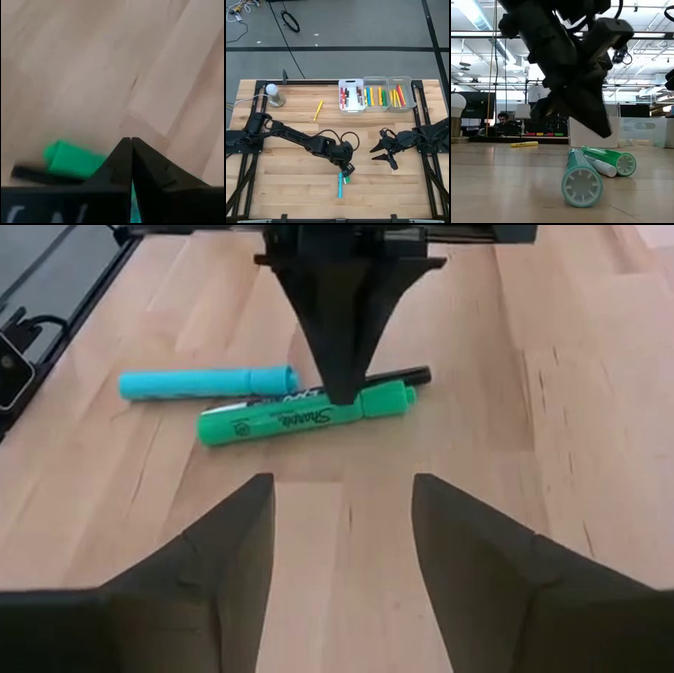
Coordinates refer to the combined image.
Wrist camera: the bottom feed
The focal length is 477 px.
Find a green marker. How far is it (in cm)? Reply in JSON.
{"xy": [306, 416], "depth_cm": 26.1}
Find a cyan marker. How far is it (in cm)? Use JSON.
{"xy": [210, 383], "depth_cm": 29.4}
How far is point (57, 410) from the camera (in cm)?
32.7
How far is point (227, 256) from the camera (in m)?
0.42
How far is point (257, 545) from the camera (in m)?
0.08
